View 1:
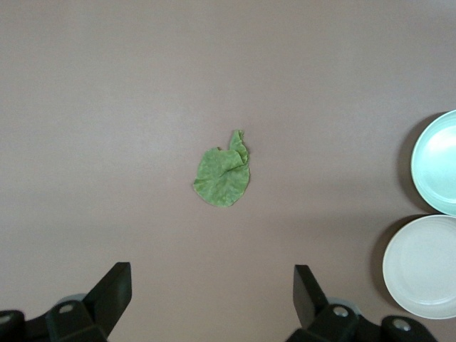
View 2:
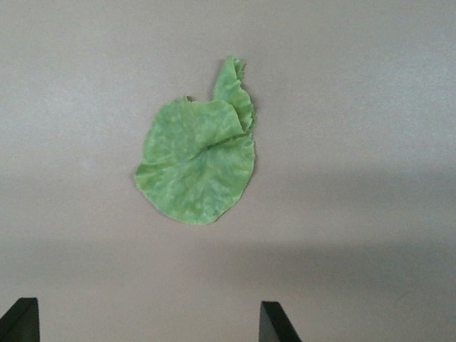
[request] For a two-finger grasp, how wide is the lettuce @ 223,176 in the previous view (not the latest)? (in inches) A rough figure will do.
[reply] 4
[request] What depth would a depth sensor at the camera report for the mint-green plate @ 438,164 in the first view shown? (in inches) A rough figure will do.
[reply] 20
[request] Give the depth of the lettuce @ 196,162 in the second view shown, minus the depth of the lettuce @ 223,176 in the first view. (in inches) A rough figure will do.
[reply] -8
